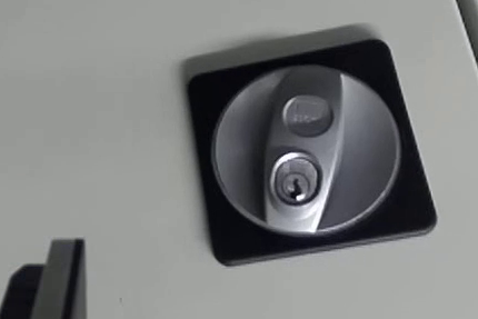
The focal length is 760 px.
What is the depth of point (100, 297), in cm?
31.1
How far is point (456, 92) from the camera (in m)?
0.31
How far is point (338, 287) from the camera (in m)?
0.29
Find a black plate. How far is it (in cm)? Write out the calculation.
Position in the image: (408, 205)
Edge pixels: (197, 162), (412, 126)
Span in the image = √((412 − 197)² + (162 − 126)²) = 218 px
Physical span ≈ 8.8 cm
Depth = focal length × physical span ÷ span in the image = 760 × 8.8 ÷ 218 = 30.7 cm
